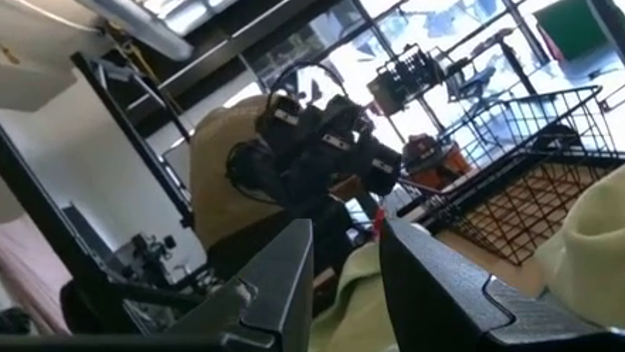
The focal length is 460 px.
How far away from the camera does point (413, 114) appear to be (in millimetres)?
4461

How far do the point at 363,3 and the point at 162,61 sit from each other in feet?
6.78

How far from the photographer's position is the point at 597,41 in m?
3.53

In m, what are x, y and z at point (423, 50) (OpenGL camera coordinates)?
(1.062, 1.206, -4.396)

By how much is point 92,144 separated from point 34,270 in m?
1.35

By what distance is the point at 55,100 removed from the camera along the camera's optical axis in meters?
4.10

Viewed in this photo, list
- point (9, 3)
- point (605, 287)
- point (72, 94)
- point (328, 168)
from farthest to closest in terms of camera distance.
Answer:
point (72, 94) → point (9, 3) → point (328, 168) → point (605, 287)

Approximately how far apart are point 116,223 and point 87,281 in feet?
11.80

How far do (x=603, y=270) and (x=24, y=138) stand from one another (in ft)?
15.07

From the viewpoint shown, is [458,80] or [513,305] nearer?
[513,305]

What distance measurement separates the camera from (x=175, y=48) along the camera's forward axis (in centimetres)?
415.4

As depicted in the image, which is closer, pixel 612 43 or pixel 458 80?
pixel 612 43

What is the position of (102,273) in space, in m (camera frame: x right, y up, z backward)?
(-0.339, -0.157, -0.746)

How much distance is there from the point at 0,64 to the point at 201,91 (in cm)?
171.5

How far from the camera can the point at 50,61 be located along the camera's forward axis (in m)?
3.88

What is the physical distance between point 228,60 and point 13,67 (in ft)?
6.05

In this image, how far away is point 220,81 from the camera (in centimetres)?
460.0

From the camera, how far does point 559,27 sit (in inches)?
140.39

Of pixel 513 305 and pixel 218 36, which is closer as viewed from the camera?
pixel 513 305

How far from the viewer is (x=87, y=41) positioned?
4111 mm

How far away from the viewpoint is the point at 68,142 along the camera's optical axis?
160.15 inches

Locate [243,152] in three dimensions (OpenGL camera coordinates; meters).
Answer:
(-0.131, 0.045, -0.876)

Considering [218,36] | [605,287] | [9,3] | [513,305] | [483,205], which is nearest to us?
[513,305]
